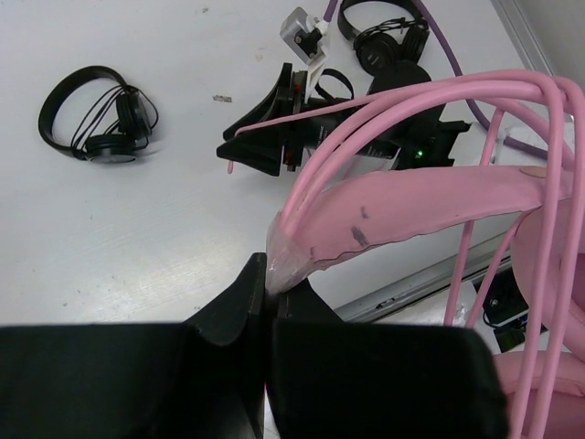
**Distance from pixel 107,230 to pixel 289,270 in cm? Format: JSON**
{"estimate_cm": 52}

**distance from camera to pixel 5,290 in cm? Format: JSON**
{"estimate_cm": 51}

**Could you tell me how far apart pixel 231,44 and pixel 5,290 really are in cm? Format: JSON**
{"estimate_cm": 52}

